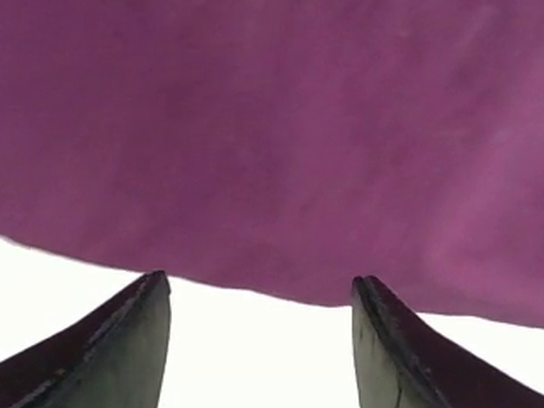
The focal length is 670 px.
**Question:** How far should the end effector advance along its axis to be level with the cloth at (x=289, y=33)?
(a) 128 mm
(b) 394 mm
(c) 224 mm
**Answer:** a

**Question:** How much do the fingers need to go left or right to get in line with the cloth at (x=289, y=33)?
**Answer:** Right: 5 mm

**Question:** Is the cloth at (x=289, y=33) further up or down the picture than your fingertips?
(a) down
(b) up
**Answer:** b

